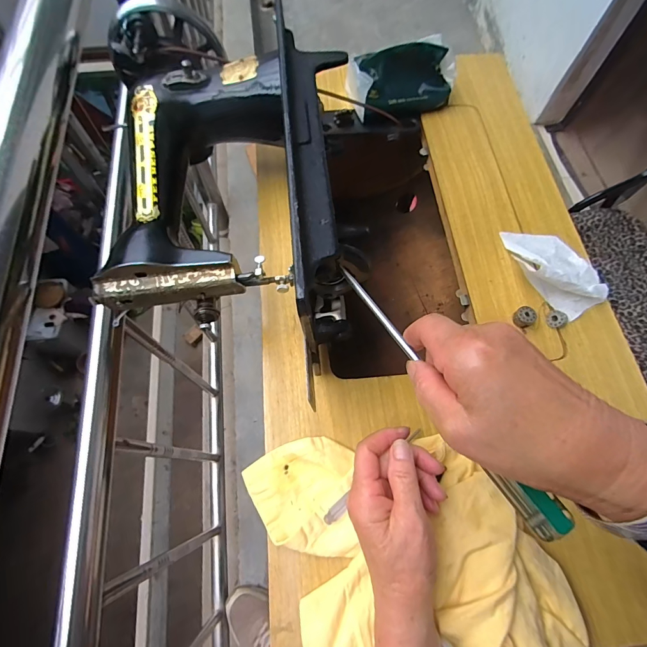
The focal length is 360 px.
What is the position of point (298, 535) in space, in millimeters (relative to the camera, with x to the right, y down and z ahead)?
(-23, 191, 321)

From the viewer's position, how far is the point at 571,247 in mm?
470

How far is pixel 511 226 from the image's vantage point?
484 millimetres

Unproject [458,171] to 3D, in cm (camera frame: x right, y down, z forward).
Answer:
(19.7, -22.2, 52.0)

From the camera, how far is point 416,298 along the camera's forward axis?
2.116ft

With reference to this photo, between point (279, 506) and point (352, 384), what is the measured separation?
0.461 feet

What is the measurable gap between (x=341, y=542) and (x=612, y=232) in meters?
0.959

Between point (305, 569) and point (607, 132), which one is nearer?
point (305, 569)

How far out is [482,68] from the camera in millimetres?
597

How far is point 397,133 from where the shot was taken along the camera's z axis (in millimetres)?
548

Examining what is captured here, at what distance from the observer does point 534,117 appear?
4.796ft

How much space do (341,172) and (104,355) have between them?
462 mm

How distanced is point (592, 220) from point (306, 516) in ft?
3.113

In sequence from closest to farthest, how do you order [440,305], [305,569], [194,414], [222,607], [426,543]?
[426,543]
[305,569]
[440,305]
[222,607]
[194,414]

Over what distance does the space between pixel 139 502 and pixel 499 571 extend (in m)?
0.714

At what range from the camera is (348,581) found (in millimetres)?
309

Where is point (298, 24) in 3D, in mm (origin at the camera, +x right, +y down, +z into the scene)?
(-125, -1480, 1767)

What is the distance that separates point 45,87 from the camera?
34.2 cm

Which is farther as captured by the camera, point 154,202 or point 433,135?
point 433,135

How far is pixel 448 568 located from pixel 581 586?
13.3 cm

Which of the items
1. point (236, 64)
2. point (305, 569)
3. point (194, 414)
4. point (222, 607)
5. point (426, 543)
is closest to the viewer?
point (426, 543)

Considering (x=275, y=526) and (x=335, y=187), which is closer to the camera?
(x=275, y=526)

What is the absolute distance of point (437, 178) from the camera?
1.704ft
